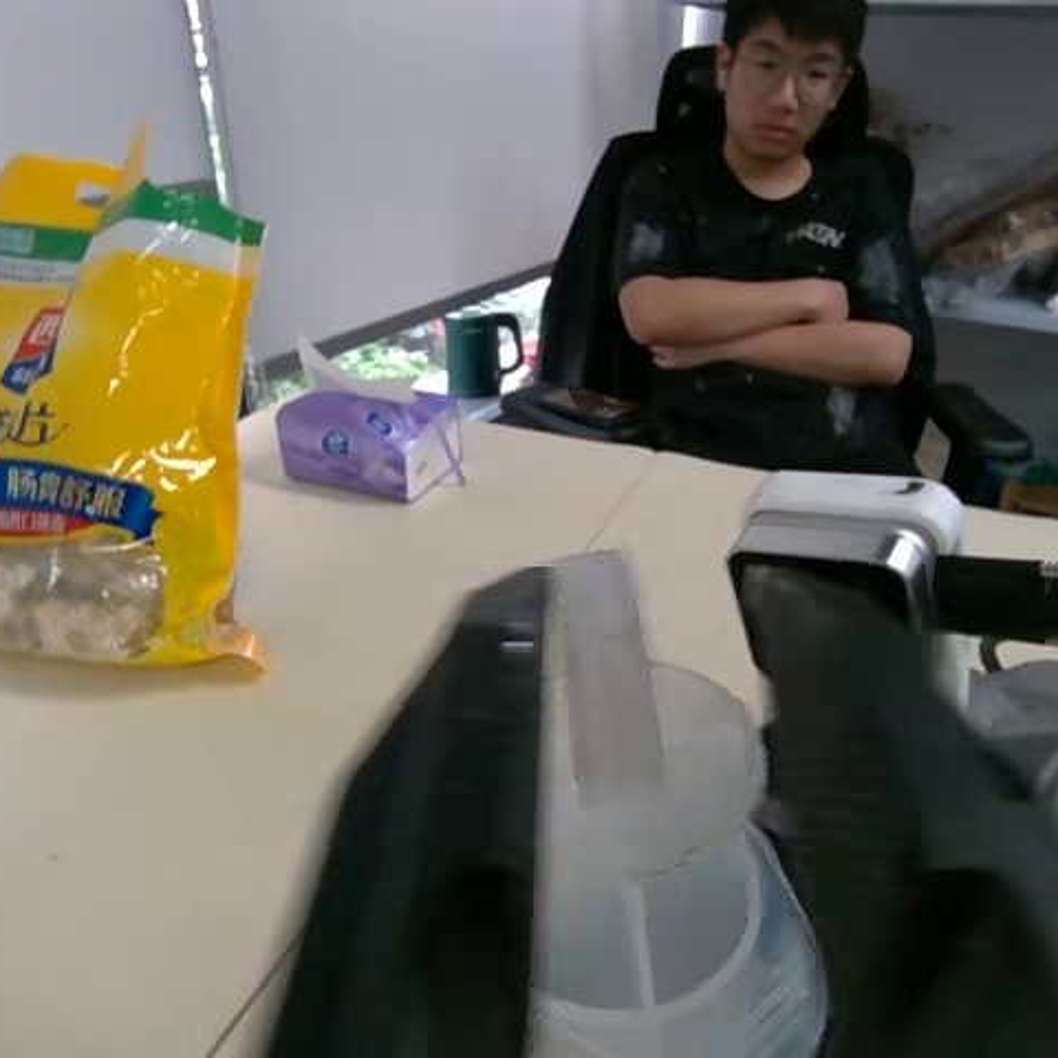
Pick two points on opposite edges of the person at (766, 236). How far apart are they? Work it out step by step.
Real size: about 40.4 cm
Edges: (618, 236), (911, 236)
Size in the image = 911 - 618 = 293 px
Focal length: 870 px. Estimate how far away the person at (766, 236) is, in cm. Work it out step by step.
Distance = focal length * real size / size in the image = 870 * 40.4 / 293 = 120.0 cm
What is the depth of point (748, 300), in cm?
112.9
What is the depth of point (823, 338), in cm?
112.8
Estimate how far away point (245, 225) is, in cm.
49.1
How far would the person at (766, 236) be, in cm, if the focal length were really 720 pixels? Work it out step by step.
Distance = focal length * real size / size in the image = 720 * 40.4 / 293 = 99.3 cm
